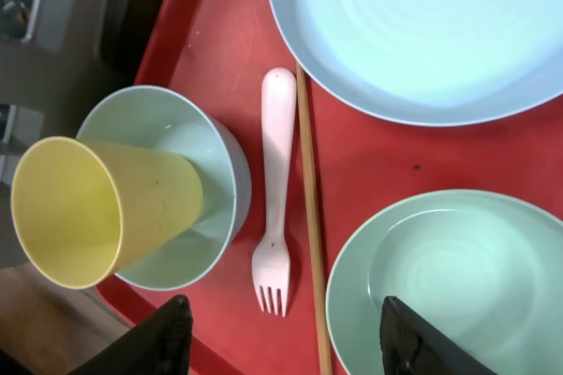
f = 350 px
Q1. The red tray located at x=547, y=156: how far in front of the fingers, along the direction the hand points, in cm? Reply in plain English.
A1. Ignoring sideways offset, the red tray located at x=547, y=156 is ahead of the fingertips along the approach axis by 9.4 centimetres.

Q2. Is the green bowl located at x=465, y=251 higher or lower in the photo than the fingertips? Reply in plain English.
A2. In the photo, the green bowl located at x=465, y=251 appears higher than the fingertips.

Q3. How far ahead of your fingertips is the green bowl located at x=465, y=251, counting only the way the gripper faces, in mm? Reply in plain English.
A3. The forward distance from the fingertips along the gripper's axis to the green bowl located at x=465, y=251 is 86 millimetres.

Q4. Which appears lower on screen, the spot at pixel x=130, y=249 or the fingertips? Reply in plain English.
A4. In the shot, the fingertips appear lower than the spot at pixel x=130, y=249.

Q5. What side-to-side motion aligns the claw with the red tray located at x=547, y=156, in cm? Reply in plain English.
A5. For the fingers to line up with the red tray located at x=547, y=156, the hand should shift 13.3 centimetres to the right.

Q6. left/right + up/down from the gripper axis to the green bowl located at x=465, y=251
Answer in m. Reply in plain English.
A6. To center the green bowl located at x=465, y=251 on the tool axis, the gripper moves 0.098 metres to the right and 0.040 metres down.

